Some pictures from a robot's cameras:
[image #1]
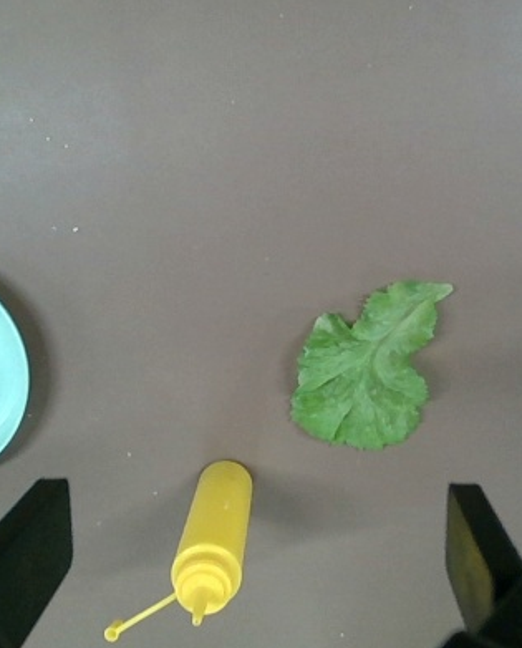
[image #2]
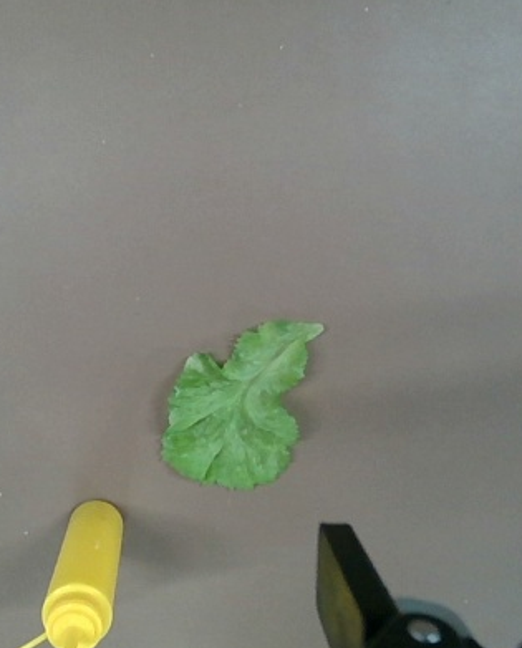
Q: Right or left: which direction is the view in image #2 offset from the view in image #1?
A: Right
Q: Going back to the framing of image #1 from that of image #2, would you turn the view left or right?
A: Left
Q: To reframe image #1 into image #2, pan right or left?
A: Right
